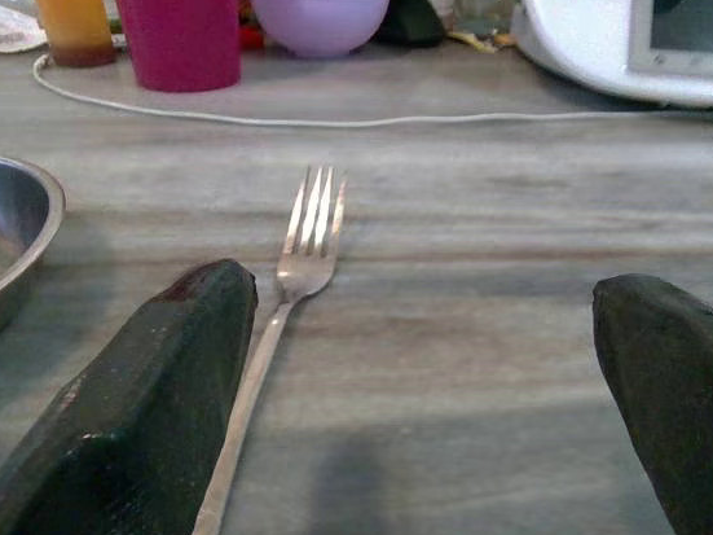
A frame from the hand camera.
Question: Could you estimate how far the spot at (x=500, y=305) is from the camera? Give it in inches.
Answer: 7.6 inches

Question: How far is the spot at (x=16, y=210) from me, looking through this camera? Give it in inches.
Answer: 8.3 inches

Question: closer to camera: the spot at (x=23, y=411) or the spot at (x=416, y=7)?
Answer: the spot at (x=23, y=411)

Question: What depth does the camera see the spot at (x=516, y=115) at? Give it in inches.
Answer: 14.7 inches

Question: Need depth of the spot at (x=460, y=214) from the camera. Give it in inches.
Answer: 9.9 inches

Question: How far back from the lens is the spot at (x=449, y=341)? Give it in inches.
Answer: 7.0 inches

